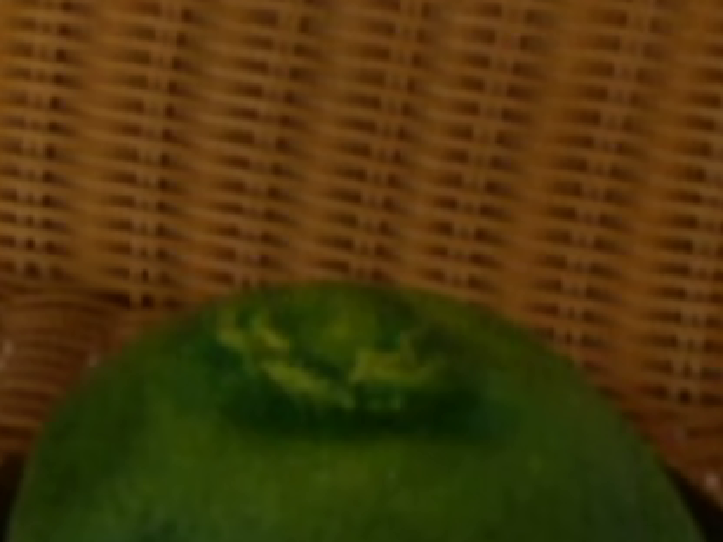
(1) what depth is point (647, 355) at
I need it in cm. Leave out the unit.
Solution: 23
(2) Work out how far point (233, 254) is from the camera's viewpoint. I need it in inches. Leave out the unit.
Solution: 9
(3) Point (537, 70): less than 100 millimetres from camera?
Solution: nope
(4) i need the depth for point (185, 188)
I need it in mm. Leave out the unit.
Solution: 223
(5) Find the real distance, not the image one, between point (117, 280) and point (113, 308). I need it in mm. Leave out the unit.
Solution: 6
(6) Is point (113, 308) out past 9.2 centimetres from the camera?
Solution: yep
